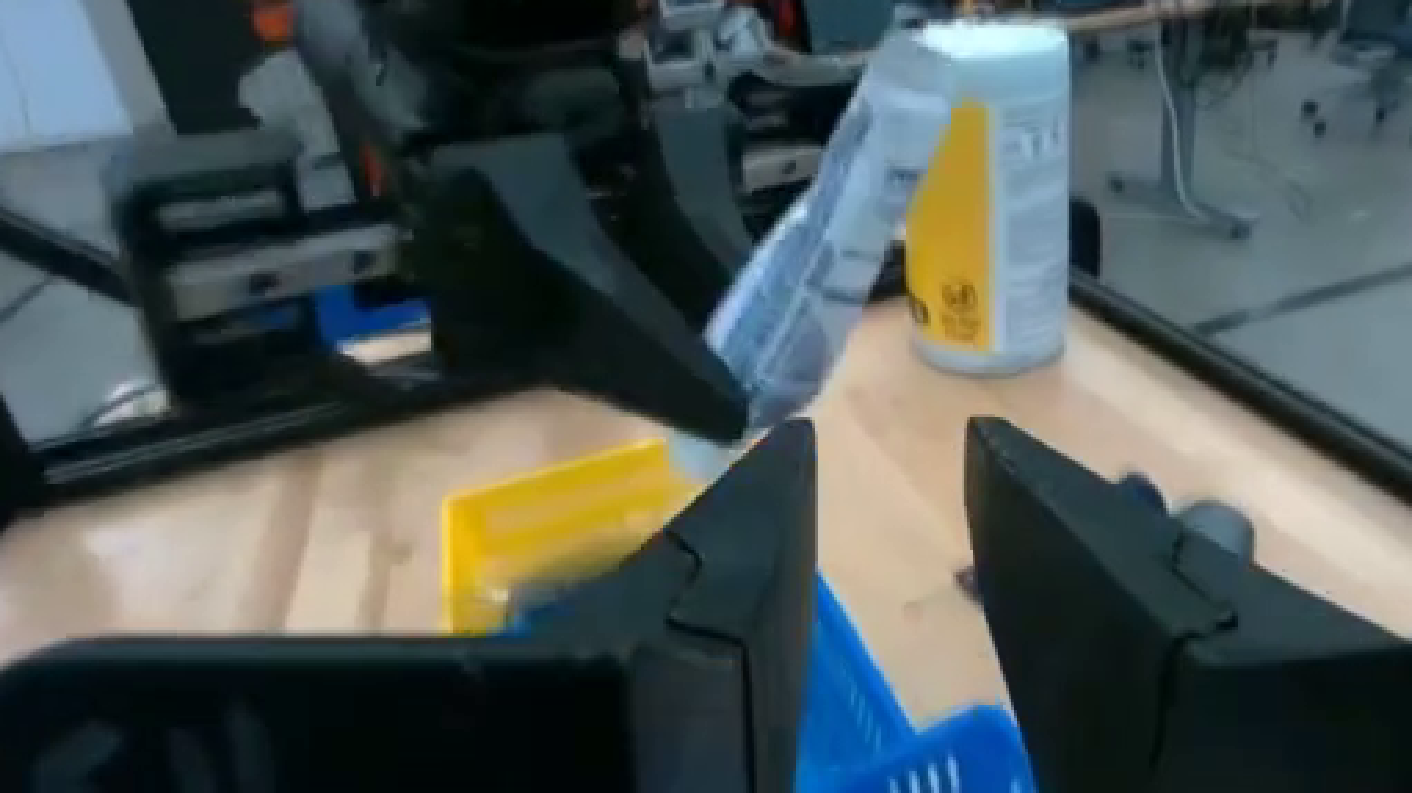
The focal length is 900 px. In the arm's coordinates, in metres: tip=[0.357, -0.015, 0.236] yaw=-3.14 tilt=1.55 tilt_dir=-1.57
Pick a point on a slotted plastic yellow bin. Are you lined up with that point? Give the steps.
Slotted plastic yellow bin: at (559, 520)
Spot straight below the gripper: below the image
Offset right in the image ≈ -0.159 m
Offset up in the image ≈ 0.280 m
Image right, in the arm's axes = (cos(yaw), sin(yaw)) = (cos(-3.14), sin(-3.14)) = (-1.000, -0.002)
Image up, in the arm's axes = (-sin(yaw), cos(yaw)) = (0.002, -1.000)
Move = offset right × image right + offset up × image up = -0.159 × (-1.000, -0.002) + 0.280 × (0.002, -1.000) = (0.160, -0.280) m
Goal = tip + move = (0.357, -0.015) + (0.160, -0.280) = (0.517, -0.295) m
Length of the move = √(0.160² + (-0.280)²) = 0.322 m
Lined up (within 0.02 m)? 0.322 ≥ 0.02, so no
